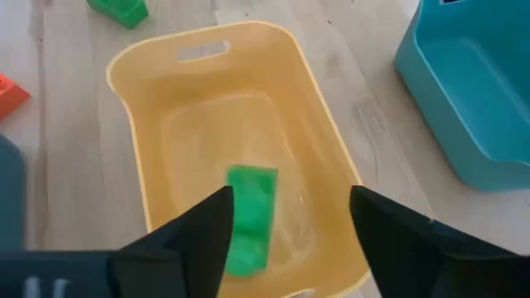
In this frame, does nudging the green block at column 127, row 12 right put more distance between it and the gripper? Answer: no
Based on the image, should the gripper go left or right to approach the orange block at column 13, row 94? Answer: left
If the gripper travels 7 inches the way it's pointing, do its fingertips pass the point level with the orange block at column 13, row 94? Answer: yes
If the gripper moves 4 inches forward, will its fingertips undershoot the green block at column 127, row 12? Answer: yes
